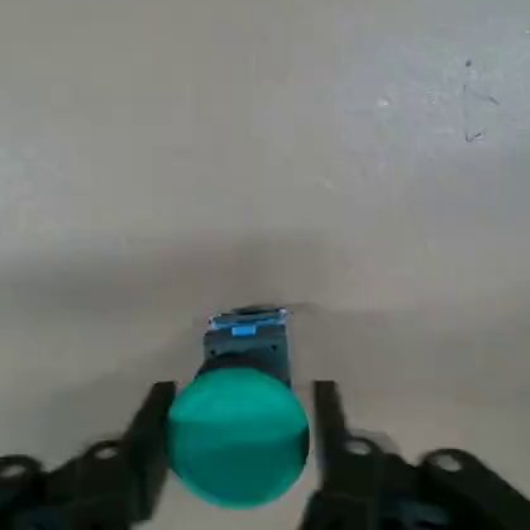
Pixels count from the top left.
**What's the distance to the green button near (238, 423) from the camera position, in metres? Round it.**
Around 0.13 m.

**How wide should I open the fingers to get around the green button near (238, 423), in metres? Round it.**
About 0.04 m.

